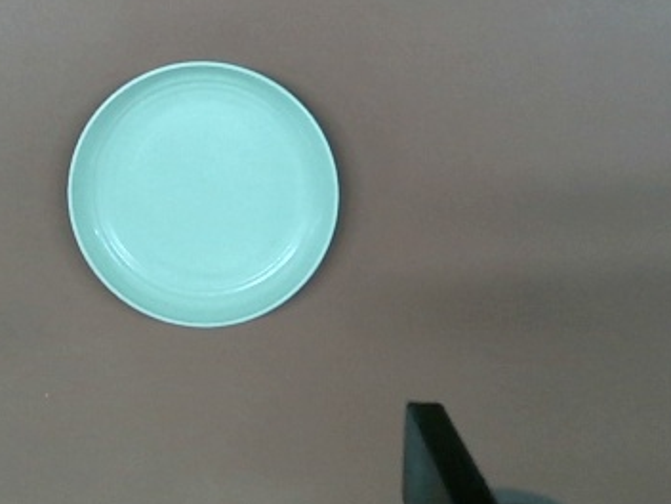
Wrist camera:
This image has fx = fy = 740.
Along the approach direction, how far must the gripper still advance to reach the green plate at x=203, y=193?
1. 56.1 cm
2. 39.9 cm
2
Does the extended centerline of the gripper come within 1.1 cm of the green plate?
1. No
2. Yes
1
